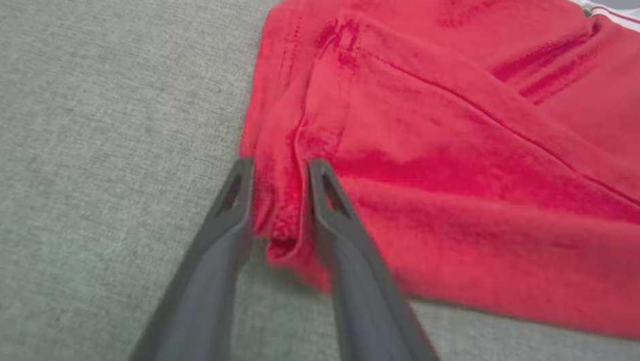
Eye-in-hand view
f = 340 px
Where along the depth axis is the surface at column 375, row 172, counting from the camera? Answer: About 5 inches from the camera.
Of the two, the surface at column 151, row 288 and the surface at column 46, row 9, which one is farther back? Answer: The surface at column 46, row 9 is further away.
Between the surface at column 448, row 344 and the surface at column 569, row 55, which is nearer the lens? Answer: That's the surface at column 448, row 344.
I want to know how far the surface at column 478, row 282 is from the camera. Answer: It's roughly 5 inches from the lens.
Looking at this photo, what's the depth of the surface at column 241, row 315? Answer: 4 inches, roughly.
